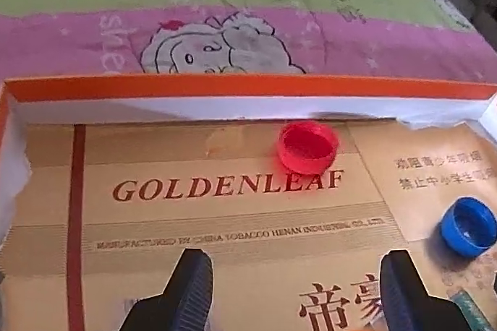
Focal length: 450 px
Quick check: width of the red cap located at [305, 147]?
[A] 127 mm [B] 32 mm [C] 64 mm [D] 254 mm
[B]
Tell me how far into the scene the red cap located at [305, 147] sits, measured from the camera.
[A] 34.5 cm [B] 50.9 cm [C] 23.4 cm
[C]
